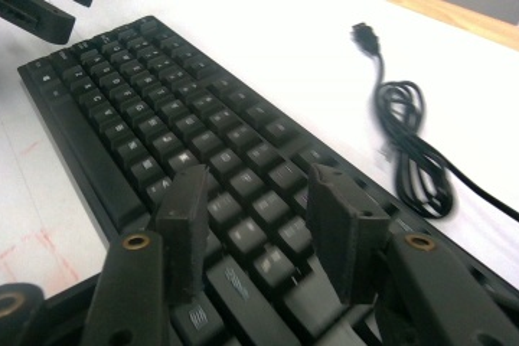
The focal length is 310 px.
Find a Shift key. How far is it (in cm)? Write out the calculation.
Location: (238, 299)
Opposite edges: (235, 322), (264, 298)
Size in pixels = sqrt((264 - 235)^2 + (322 - 298)^2) = 38 px
Actual size ≈ 1.5 cm
Distance = focal length * actual size / size in pixels = 310 * 1.5 / 38 = 12.2 cm
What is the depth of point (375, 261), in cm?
7.4
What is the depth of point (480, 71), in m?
0.260
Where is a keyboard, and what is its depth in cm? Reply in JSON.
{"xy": [149, 111], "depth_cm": 20.5}
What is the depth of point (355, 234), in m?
0.072
